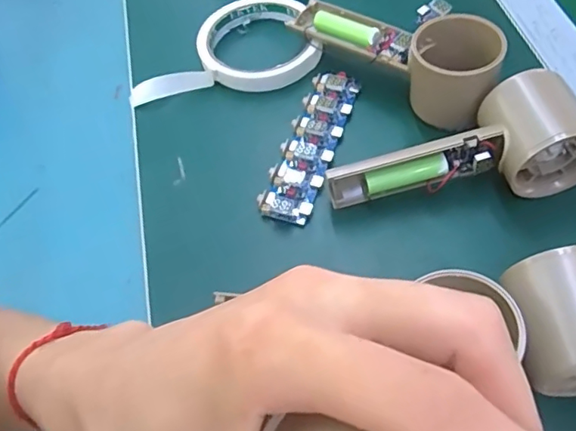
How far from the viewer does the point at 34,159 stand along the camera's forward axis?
132.5 centimetres

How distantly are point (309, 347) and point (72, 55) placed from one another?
1.43 m

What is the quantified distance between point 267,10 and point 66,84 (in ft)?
3.52

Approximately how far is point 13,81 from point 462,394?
1513 millimetres

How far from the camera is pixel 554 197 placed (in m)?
0.33

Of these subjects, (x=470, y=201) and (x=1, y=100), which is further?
(x=1, y=100)

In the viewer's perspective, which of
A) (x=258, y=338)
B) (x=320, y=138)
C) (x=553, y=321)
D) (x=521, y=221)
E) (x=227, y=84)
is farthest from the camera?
(x=227, y=84)

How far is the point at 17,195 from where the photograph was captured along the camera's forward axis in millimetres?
1289

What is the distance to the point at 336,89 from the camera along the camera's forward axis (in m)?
0.38

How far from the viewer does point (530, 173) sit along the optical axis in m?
0.32

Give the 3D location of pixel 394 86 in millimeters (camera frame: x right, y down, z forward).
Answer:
(77, -94, 386)

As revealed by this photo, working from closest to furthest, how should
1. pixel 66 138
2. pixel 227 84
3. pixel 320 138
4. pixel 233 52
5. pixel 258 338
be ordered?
pixel 258 338, pixel 320 138, pixel 227 84, pixel 233 52, pixel 66 138

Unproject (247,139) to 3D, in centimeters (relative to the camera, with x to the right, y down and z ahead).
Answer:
(-3.0, -5.8, 40.6)

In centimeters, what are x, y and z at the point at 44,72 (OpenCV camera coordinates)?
(-61.1, -36.3, 137.8)

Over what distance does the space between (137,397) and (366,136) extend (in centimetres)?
26.7

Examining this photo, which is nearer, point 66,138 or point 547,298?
point 547,298

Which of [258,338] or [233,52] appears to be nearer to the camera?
[258,338]

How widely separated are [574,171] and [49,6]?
4.803 feet

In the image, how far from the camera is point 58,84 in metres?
1.37

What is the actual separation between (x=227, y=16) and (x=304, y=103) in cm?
11.0

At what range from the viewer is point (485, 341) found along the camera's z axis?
0.415ft

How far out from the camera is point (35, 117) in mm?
1360

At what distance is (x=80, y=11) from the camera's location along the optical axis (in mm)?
1402
